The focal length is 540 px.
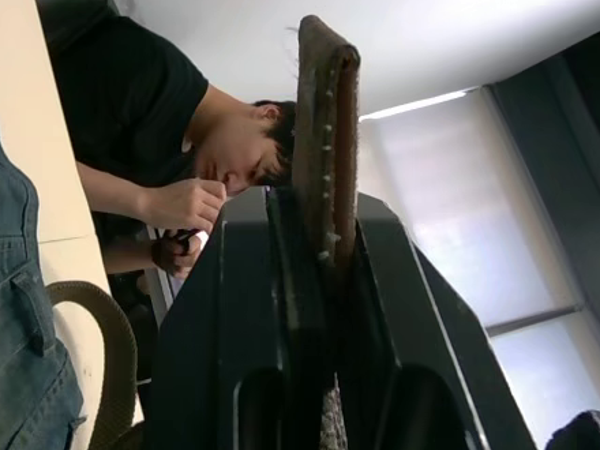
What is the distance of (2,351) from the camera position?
0.26m

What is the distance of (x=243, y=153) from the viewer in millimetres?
993

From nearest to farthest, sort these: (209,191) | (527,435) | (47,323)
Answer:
1. (527,435)
2. (47,323)
3. (209,191)

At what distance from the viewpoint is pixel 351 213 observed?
0.227ft

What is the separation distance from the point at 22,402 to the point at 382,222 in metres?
0.27

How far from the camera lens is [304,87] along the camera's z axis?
0.08 meters

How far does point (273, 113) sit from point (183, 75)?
18.6 cm

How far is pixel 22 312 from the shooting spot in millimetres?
292

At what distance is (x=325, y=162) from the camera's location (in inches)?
2.63

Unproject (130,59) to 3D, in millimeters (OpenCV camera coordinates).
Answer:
(-286, -279, 875)

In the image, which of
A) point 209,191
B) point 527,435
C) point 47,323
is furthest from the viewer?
point 209,191

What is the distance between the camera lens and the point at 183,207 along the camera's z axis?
832 mm

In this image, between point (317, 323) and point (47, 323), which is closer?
point (317, 323)

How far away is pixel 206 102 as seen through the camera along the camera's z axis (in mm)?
1024

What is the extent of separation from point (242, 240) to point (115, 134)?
2.961ft

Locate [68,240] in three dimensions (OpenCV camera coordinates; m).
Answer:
(-0.217, 0.015, 0.492)

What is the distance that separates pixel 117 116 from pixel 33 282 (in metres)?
0.63

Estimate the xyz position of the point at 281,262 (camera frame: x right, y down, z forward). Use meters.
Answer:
(-0.002, 0.005, 0.068)

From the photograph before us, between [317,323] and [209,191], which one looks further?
[209,191]

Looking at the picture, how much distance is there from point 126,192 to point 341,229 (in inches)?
31.60

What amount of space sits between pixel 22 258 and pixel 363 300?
309 mm

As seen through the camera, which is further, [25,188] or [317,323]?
[25,188]

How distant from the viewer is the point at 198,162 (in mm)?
1038
